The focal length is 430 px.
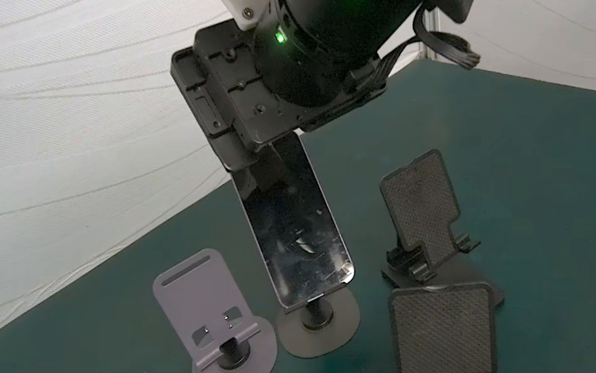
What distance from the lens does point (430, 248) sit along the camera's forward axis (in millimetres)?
379

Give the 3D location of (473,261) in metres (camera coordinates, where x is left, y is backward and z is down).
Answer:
(-0.186, -0.429, 0.074)

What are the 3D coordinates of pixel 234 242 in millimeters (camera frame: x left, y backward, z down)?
(76, -560, 68)

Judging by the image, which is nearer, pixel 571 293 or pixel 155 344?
pixel 571 293

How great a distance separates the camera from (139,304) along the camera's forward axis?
51.9cm

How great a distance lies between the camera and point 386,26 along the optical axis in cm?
16.6

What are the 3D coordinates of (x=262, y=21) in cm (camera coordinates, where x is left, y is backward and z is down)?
(1.5, -22.2, -7.5)

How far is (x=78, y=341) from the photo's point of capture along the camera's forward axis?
0.499 meters

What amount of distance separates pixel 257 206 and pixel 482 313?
0.684 feet

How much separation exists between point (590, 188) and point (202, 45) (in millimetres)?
453

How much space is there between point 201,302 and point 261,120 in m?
0.186

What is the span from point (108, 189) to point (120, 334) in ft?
0.606

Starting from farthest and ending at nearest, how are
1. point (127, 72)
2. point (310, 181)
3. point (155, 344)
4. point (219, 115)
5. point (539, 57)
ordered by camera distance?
point (539, 57) → point (127, 72) → point (155, 344) → point (310, 181) → point (219, 115)

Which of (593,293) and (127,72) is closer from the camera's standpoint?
(593,293)

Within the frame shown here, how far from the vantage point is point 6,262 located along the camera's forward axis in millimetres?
549

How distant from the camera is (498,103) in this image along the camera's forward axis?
0.658 metres

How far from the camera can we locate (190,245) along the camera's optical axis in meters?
0.581

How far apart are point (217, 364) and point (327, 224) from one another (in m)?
0.166

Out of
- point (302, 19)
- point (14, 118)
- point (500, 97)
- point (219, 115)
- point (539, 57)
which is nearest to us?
point (302, 19)

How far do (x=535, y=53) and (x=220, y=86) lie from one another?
0.681 m

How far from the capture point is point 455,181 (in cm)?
53.9

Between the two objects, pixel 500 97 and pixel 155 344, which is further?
pixel 500 97

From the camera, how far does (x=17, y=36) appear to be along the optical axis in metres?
0.493
